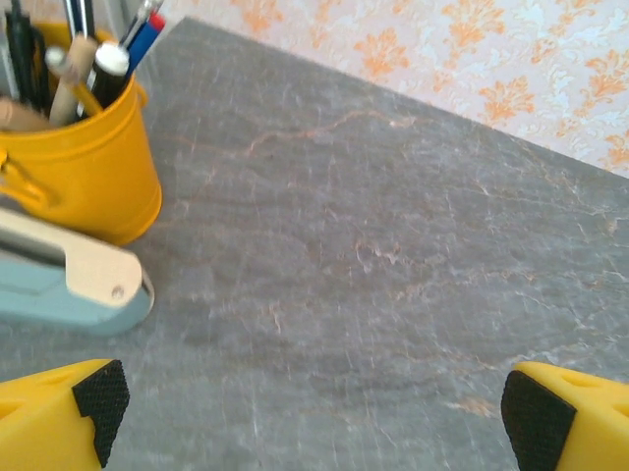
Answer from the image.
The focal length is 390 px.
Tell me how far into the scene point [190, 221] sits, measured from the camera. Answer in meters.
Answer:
0.306 meters.
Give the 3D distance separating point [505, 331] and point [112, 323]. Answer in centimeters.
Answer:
28.5 centimeters.
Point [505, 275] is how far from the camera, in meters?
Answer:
0.333 meters.
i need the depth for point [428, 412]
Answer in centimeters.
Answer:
26.2 centimeters.
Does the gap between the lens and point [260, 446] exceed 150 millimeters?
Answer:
Yes.
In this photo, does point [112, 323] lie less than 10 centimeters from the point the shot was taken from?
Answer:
No.
